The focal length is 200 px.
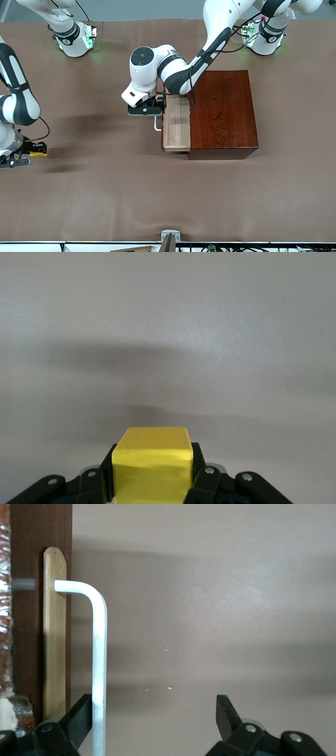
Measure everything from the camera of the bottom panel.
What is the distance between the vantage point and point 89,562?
273 mm

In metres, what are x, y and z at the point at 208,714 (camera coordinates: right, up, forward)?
(0.056, -0.118, 0.293)

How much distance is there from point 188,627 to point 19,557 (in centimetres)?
21.2

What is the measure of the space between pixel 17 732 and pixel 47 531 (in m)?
0.121

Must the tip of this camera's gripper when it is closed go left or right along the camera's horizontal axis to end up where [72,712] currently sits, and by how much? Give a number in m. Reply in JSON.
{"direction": "left", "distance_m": 0.050}

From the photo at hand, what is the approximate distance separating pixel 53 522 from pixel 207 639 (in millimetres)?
218

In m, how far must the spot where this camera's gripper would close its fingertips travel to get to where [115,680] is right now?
0.135

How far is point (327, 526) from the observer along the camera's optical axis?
0.959 feet

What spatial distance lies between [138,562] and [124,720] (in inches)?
8.66

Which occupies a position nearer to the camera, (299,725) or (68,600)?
(68,600)

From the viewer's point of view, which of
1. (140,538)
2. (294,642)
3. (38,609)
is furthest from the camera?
(294,642)

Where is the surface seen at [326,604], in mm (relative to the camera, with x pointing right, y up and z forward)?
(232, 41, 297)

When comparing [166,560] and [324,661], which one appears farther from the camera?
[324,661]

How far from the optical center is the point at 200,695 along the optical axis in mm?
291

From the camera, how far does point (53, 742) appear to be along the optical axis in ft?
0.300

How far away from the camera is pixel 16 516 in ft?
0.332

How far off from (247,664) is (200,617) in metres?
0.097

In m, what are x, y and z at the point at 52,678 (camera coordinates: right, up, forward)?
(-0.078, -0.031, 0.134)

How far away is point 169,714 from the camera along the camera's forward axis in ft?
0.949

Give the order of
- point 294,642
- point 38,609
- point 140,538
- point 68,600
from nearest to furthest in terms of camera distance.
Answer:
point 38,609, point 68,600, point 140,538, point 294,642

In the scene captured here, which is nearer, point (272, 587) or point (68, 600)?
point (68, 600)

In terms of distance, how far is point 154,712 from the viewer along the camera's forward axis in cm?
28.8

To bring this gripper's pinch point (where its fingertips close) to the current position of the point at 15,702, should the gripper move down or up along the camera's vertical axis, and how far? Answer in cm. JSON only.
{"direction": "up", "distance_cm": 2.6}

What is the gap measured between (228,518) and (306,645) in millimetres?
216

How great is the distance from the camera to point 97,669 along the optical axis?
12.9 cm

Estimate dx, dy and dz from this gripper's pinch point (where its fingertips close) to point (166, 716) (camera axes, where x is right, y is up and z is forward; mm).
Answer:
(6, -58, 125)

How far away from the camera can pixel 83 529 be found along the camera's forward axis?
0.270m
